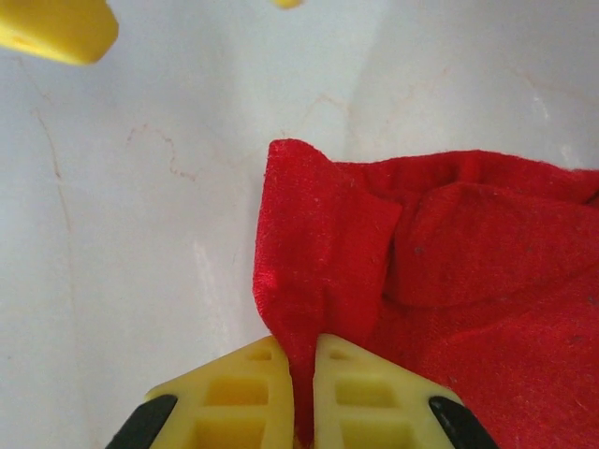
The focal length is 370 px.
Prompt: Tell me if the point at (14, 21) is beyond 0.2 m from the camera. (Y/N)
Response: N

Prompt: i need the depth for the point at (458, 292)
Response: ~0.09 m

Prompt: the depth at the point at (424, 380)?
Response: ~0.07 m

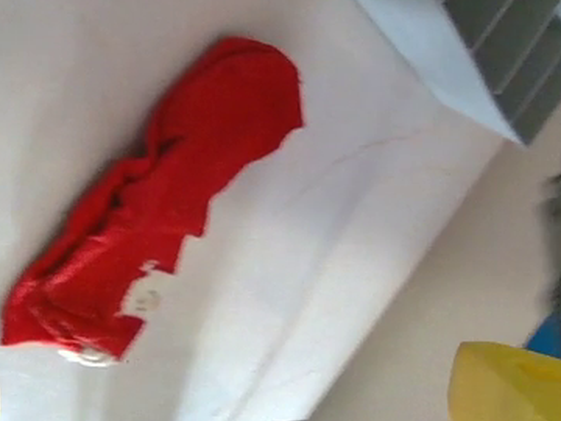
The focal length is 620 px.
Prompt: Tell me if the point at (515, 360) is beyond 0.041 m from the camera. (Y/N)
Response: Y

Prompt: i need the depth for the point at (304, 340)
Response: ~0.60 m

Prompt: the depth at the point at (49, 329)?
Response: ~0.31 m

